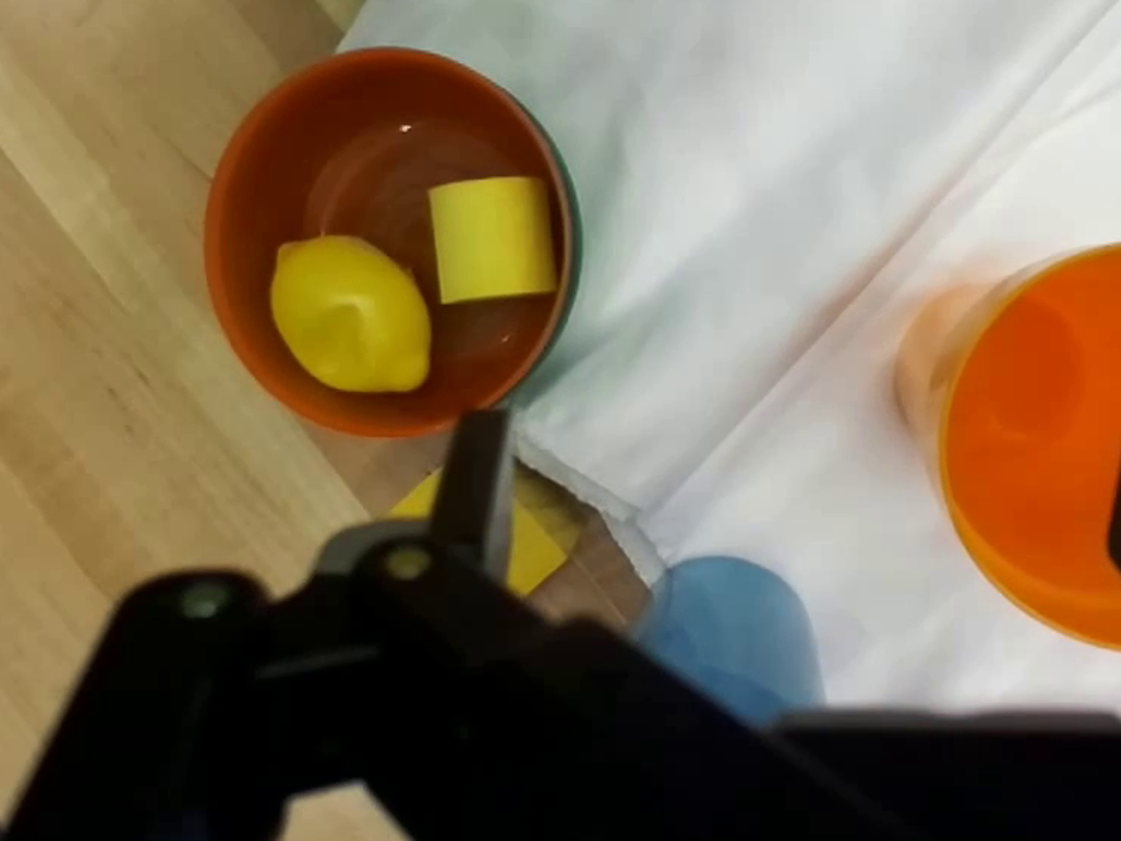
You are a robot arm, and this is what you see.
Q1. In the camera image, which one lacks the other on its right side: the yellow block seen at <538, 543> or the lemon seen at <348, 315>?
A1. the yellow block

Q2. Suppose I flip the picture like a mirror. Where does the lemon seen at <348, 315> land relative to the yellow block seen at <538, 543>: right or left?
A2. right

Q3. If rows were numbered upward starting from the bottom edge, which of the yellow block seen at <538, 543> or the lemon seen at <348, 315> would be in a higher-numbered row?
A3. the lemon

